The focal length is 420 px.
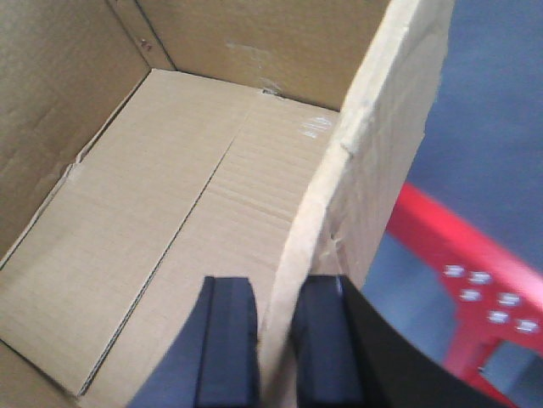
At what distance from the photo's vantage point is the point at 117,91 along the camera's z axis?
1.346 ft

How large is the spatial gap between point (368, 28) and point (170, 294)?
0.23 meters

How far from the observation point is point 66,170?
390mm

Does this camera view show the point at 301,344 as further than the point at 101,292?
No

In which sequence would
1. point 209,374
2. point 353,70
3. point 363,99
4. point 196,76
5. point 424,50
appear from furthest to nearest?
point 196,76, point 353,70, point 424,50, point 363,99, point 209,374

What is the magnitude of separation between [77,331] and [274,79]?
0.25 metres

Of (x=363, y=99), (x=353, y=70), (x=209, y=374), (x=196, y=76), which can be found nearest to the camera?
(x=209, y=374)

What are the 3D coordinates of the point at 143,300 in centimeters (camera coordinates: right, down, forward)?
(-9.3, 8.2, 31.6)

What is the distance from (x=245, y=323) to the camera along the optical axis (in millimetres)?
88

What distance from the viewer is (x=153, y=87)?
424mm

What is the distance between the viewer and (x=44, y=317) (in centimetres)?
32.6

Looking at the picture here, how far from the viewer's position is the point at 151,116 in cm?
40.5

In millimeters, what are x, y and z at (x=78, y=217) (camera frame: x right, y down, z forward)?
(-164, 23, 365)

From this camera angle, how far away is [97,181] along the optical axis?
0.38 m

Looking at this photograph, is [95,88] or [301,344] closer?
[301,344]

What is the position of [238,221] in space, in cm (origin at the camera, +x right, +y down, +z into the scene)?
(-2.4, 2.4, 33.0)

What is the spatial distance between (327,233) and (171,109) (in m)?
0.33

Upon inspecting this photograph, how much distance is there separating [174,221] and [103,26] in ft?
0.60

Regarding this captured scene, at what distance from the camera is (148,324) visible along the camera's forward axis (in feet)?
1.01

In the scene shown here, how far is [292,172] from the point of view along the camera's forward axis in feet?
1.12

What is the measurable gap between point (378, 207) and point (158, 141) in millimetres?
262

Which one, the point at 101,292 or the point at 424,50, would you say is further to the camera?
the point at 101,292

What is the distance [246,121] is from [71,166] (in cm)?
16.7
